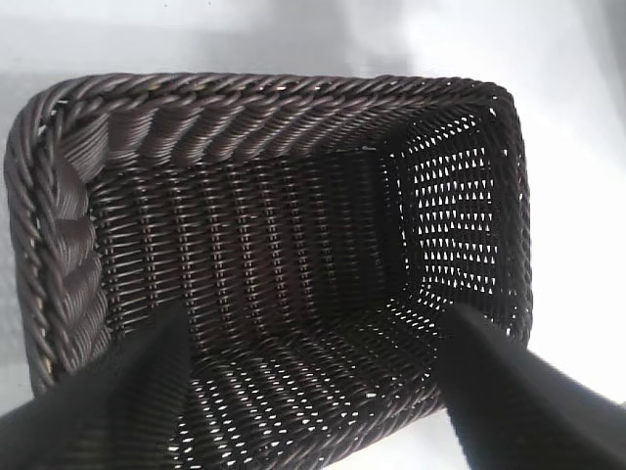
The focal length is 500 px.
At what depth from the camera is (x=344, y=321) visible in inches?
13.95

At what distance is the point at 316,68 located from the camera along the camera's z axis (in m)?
0.37

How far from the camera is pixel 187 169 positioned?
0.993 ft

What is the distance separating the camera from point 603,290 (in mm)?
566

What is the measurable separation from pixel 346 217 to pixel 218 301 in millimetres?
109

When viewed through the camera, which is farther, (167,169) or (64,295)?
(167,169)

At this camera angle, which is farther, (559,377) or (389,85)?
(389,85)

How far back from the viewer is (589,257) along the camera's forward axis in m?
0.55

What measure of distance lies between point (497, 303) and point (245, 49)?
236 mm

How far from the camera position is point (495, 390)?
9.6cm

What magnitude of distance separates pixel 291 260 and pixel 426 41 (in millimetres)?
225

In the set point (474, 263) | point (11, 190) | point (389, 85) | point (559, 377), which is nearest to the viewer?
point (559, 377)

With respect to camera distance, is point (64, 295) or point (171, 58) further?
point (171, 58)

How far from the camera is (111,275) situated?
11.18 inches

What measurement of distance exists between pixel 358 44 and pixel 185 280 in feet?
0.72

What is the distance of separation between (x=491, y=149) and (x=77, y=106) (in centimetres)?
23.3

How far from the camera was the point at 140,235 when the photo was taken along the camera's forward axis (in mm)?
291

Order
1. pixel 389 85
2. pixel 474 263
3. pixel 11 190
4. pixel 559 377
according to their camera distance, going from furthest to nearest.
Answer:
pixel 474 263
pixel 389 85
pixel 11 190
pixel 559 377

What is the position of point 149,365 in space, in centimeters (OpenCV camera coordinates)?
(-3.0, 2.5, 9.0)

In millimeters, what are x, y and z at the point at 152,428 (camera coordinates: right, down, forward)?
(-31, 38, 93)

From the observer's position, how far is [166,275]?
0.30 metres

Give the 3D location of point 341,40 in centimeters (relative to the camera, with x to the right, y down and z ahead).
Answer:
(1.7, -13.6, 38.1)
